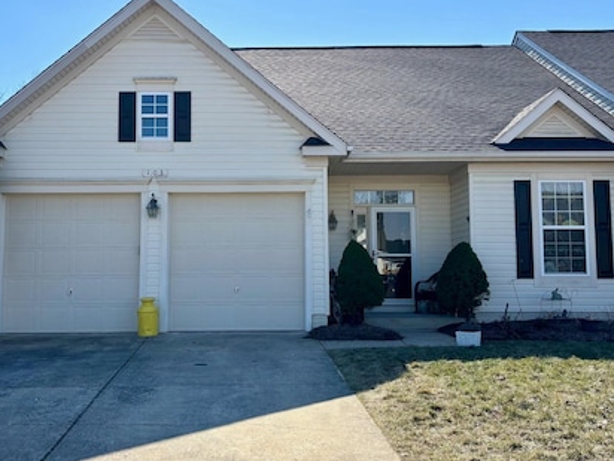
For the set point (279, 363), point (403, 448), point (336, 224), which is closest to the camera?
point (403, 448)

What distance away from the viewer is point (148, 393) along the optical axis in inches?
253

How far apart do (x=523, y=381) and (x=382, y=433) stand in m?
2.48

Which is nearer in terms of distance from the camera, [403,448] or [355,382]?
[403,448]

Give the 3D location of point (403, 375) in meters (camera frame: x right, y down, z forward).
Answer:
(1.13, 1.71, 7.22)

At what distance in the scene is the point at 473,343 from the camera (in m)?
9.33

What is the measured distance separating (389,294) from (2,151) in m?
8.26

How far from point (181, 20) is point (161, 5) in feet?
1.45

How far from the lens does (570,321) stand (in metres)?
11.1

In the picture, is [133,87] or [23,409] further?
[133,87]

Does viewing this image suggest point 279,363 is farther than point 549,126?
No

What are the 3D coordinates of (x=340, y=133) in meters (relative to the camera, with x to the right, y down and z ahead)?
(0.66, -1.95, 11.82)

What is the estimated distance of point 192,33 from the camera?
34.5 feet

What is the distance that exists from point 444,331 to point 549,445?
551 centimetres

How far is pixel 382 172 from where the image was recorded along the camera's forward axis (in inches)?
500

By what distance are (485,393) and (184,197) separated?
634 centimetres

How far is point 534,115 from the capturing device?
11727 mm

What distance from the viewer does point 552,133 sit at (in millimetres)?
11942

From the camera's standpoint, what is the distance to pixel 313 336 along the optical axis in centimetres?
999

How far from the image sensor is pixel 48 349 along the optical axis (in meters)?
8.87

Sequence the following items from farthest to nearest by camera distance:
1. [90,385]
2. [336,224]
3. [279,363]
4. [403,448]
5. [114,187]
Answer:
[336,224]
[114,187]
[279,363]
[90,385]
[403,448]

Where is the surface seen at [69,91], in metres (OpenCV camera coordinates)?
(-4.31, -2.52, 10.40)

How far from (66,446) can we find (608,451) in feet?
14.1
